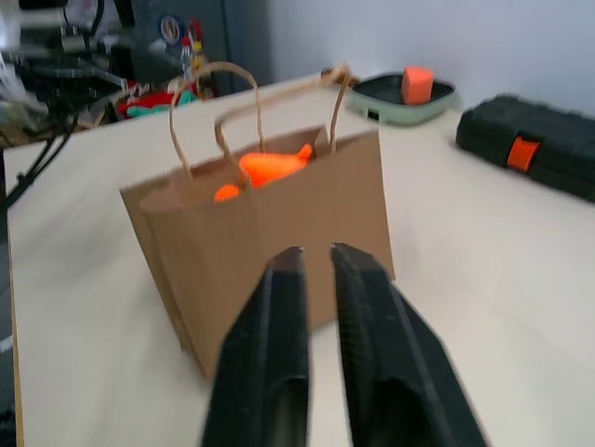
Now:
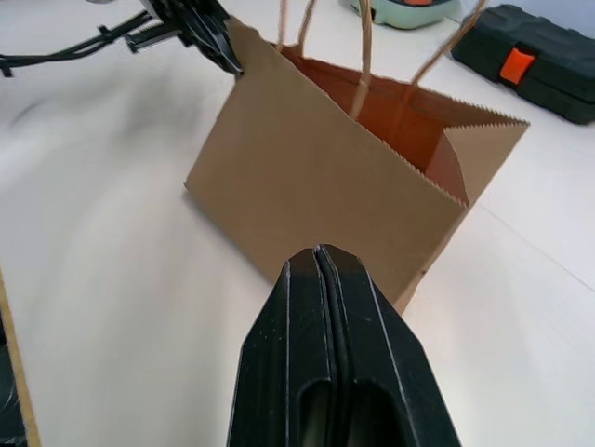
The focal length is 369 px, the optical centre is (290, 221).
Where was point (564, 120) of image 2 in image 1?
[585, 201]
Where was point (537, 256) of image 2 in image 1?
[575, 365]
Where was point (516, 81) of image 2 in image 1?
[525, 167]
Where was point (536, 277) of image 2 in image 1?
[577, 391]
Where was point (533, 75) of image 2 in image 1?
[541, 162]
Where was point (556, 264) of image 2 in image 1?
out of view
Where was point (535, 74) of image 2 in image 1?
[542, 160]
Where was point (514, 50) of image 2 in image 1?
[517, 139]
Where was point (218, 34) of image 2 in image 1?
moved
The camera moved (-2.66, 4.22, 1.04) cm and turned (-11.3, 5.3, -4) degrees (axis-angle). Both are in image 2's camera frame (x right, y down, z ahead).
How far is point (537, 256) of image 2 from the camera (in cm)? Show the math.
Match in image 1: (575, 365)
Lens distortion: too large to triangulate
Depth ≈ 35.3 cm
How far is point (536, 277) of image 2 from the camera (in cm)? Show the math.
Match in image 1: (577, 391)
Lens distortion: too large to triangulate
Depth ≈ 33.6 cm
